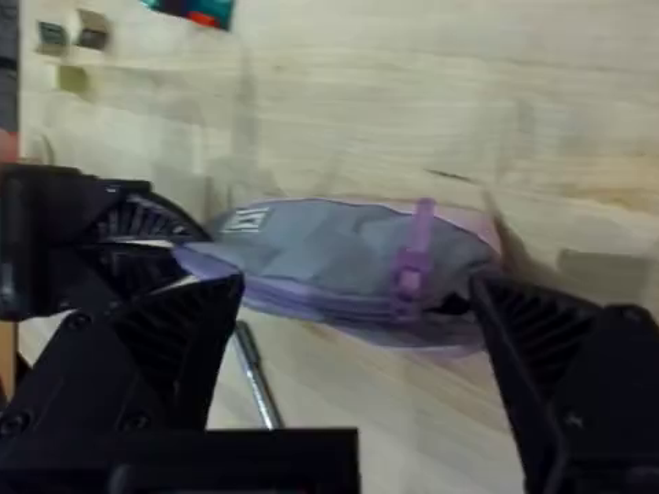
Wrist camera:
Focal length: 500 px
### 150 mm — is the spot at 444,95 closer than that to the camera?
no

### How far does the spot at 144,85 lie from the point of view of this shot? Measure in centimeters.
54.4 cm or so.

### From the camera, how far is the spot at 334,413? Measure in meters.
It's 0.380 m away.

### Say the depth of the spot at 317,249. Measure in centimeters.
About 27.4 cm from the camera.

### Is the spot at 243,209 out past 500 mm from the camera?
no

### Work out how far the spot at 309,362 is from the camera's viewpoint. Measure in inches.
Around 15.5 in.

